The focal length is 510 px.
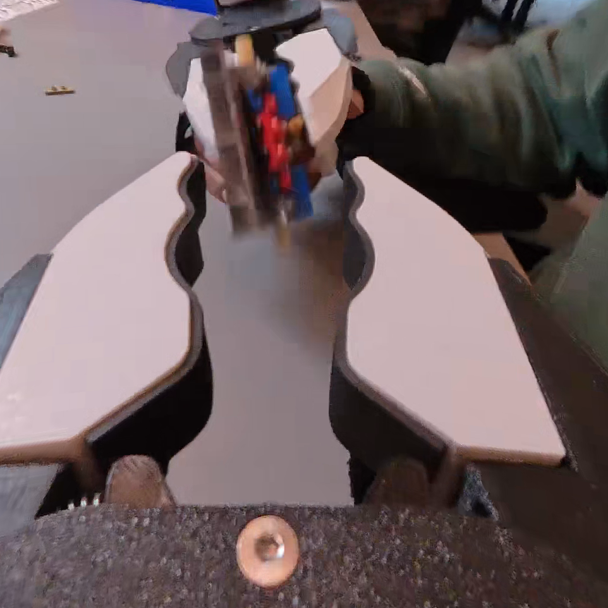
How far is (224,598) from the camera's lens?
0.170 feet

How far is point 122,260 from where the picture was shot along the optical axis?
0.09m

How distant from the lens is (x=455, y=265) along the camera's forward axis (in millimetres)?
93

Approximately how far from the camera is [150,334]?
0.254 feet

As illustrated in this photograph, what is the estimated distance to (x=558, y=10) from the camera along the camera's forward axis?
4.01 metres

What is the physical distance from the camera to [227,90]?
0.14 metres

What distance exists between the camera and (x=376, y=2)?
0.90 metres

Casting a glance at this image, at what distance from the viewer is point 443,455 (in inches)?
2.70

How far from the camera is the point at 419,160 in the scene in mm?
404
